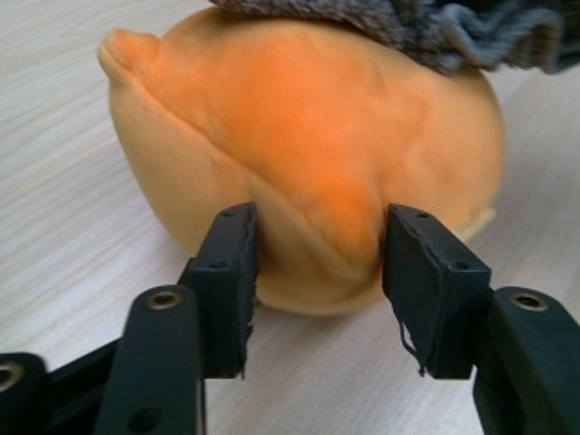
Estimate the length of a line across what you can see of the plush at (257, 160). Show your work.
Real size ~ 12.7 cm
Edge pixels: (120, 140), (493, 195)
Apparent size = sqrt((493 - 120)**2 + (195 - 140)**2) = 377 px
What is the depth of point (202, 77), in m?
0.128
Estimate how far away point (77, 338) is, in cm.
14.7
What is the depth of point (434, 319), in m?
0.076
